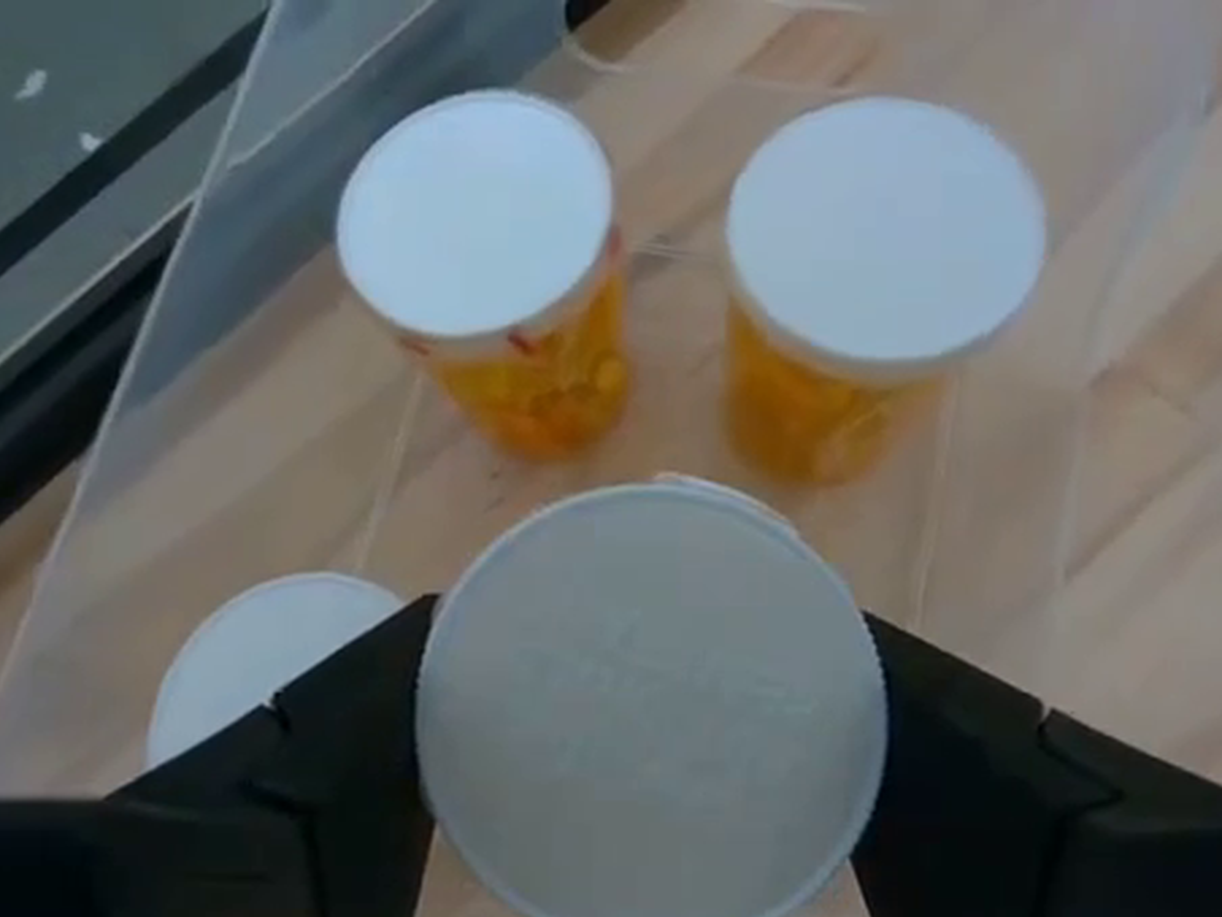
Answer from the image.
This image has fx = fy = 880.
Prompt: A hand reaching in from which edge of the photo is less likely to knock the white cap @ column 885, row 217, right or left?
a) left b) right
Response: a)

Prompt: Would a left-to-right scan of this photo reach the white cap @ column 885, row 217 before the pale amber medicine bottle @ column 477, row 233?
a) no b) yes
Response: a)

